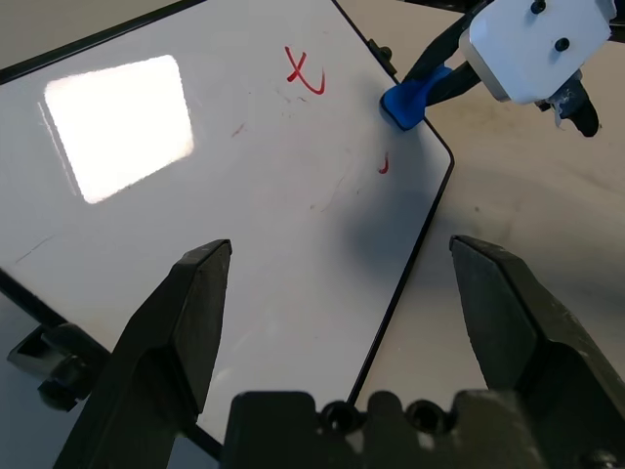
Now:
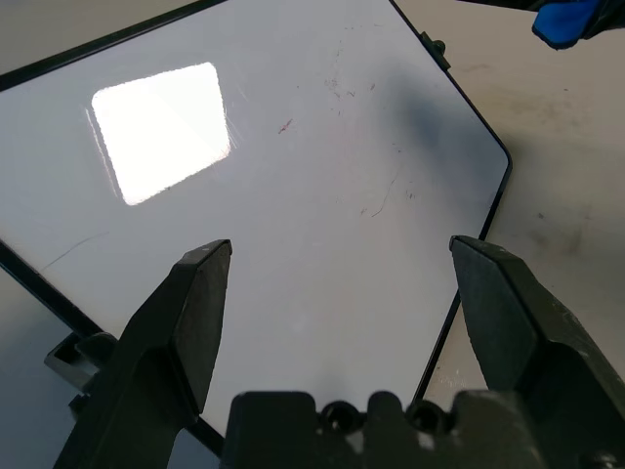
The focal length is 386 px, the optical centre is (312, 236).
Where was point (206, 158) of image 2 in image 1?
[163, 160]
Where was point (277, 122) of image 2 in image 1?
[231, 125]
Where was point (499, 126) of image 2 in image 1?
[444, 127]
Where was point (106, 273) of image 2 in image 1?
[69, 267]
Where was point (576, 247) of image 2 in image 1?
[507, 237]
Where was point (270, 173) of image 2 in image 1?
[225, 173]
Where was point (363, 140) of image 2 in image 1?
[314, 141]
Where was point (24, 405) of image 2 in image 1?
out of view
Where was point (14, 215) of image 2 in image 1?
out of view
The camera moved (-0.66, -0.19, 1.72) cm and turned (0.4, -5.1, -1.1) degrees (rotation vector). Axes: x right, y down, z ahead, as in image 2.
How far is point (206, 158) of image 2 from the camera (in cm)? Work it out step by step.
Match in image 1: (163, 160)
Lens distortion: small
With the camera's turn undone = (163, 160) rotated by (-0.4, 5.1, 1.1) degrees = (203, 163)
Disparity in y = 163 - 158 = 5 px, too small to triangulate
Depth by eye ≈ 16.8 cm
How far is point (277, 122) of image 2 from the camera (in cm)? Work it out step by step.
Match in image 1: (231, 125)
Lens distortion: small
With the camera's turn undone = (231, 125) rotated by (-0.4, 5.1, 1.1) degrees = (268, 128)
Disparity in x = 268 - 277 = -9 px, too small to triangulate
Depth by eye ≈ 19.7 cm
